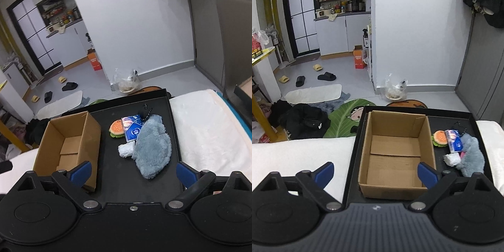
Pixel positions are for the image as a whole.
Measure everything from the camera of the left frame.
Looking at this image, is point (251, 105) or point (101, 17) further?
point (101, 17)

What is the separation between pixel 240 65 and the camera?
385 mm

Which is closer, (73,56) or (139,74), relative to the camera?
(139,74)

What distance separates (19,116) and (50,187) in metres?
1.80

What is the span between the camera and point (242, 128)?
294 mm

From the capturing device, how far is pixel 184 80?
48.94 inches

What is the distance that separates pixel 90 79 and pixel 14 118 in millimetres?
1085

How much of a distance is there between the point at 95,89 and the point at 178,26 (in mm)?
1090

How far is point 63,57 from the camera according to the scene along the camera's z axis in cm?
215.5

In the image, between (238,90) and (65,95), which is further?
(65,95)

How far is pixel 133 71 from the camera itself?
1234 millimetres

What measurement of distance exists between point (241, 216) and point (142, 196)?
0.29 meters

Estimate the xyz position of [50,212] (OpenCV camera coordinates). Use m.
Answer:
(-0.032, 0.036, 0.046)

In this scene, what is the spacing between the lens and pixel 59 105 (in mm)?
1576

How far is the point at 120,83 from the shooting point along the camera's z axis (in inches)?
49.78

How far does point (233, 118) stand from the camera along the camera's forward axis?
12.75 inches

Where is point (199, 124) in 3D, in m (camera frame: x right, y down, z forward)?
(0.198, -0.004, 0.355)
